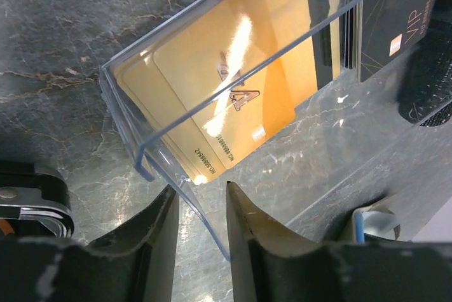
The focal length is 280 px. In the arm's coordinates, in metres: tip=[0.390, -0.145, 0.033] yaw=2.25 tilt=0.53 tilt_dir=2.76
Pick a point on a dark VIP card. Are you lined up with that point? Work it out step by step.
Dark VIP card: at (393, 20)
Where the gripper would land: (191, 172)
Gap right in the picture ≈ 0.123 m
Gap up in the picture ≈ 0.073 m
Picture right, in the arm's axes = (cos(yaw), sin(yaw)) = (cos(2.25), sin(2.25)) = (-0.628, 0.778)
Picture up, in the arm's axes = (-sin(yaw), cos(yaw)) = (-0.778, -0.628)
Move = gap right × picture right + gap up × picture up = 0.123 × (-0.628, 0.778) + 0.073 × (-0.778, -0.628) = (-0.134, 0.050) m
Goal = tip + move = (0.390, -0.145) + (-0.134, 0.050) = (0.256, -0.095) m
Distance to move = √((-0.134)² + 0.050²) = 0.143 m
Lined up (within 0.02 m)? 0.143 ≥ 0.02, so no
